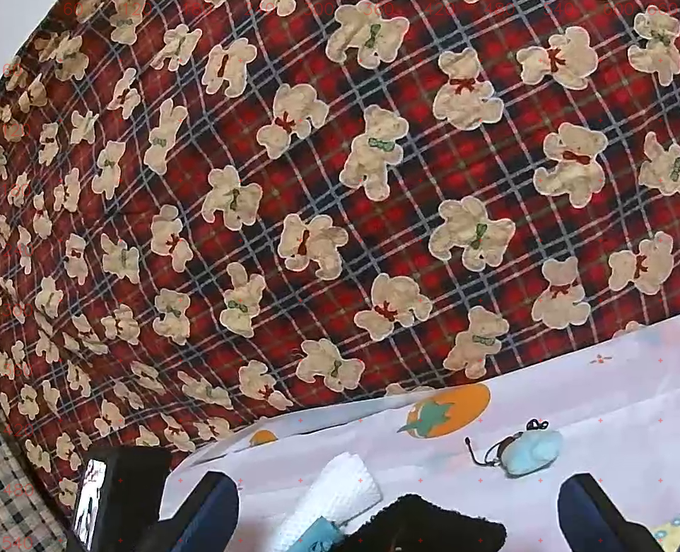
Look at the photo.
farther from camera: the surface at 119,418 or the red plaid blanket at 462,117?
the surface at 119,418
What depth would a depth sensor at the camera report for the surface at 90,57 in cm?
roughly 48.0 cm
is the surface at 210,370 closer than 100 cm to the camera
yes
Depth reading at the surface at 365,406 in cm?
roughly 46.2 cm
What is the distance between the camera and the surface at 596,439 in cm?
roughly 23.9 cm
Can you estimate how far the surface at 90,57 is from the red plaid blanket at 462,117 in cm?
roughly 50.4 cm
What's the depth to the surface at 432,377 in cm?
roughly 42.8 cm
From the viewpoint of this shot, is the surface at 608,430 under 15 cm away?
no
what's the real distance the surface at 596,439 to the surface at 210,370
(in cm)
roughly 43.2 cm
